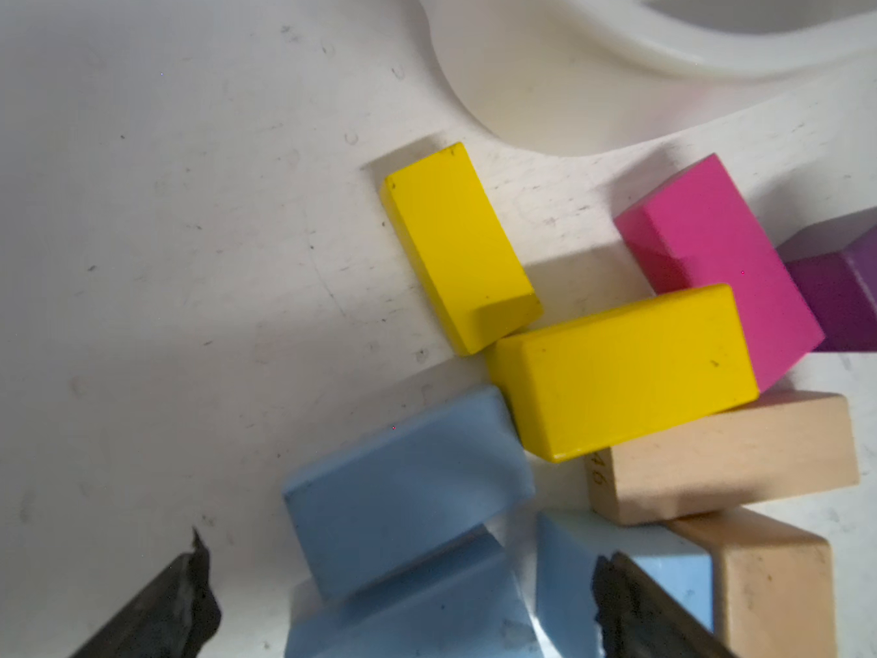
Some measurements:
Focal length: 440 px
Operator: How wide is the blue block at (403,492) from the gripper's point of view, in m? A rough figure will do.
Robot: About 0.03 m, judging by the image.
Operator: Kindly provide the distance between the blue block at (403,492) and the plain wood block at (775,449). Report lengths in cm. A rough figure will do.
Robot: ~11 cm
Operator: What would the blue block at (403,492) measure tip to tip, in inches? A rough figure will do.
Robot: About 2 in.
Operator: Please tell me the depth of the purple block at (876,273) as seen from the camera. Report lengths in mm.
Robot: 114 mm.
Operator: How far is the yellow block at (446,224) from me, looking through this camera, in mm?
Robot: Estimated at 117 mm.
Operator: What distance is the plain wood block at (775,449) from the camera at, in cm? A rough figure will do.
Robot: Looks like 12 cm.
